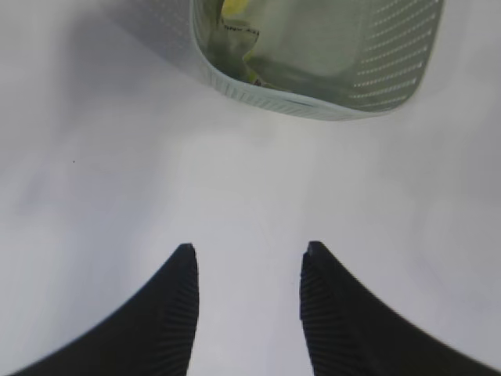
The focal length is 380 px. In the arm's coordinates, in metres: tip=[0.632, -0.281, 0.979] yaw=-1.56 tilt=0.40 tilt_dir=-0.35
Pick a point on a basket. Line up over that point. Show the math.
Basket: at (313, 101)
Where the gripper would land: (209, 193)
Error right in the picture ≈ 0.056 m
Error up in the picture ≈ 0.061 m
Picture right, in the arm's axes = (cos(yaw), sin(yaw)) = (cos(-1.56), sin(-1.56)) = (0.011, -1.000)
Picture up, in the arm's axes = (-sin(yaw), cos(yaw)) = (1.000, 0.011)
Move = error right * picture right + error up * picture up = 0.056 * (0.011, -1.000) + 0.061 * (1.000, 0.011) = (0.062, -0.055) m
Target = tip + move = (0.632, -0.281) + (0.062, -0.055) = (0.694, -0.336) m
Distance to move = sqrt(0.062^2 + (-0.055)^2) = 0.083 m
Lined up before moving (within 0.02 m)? 0.083 >= 0.02, so no
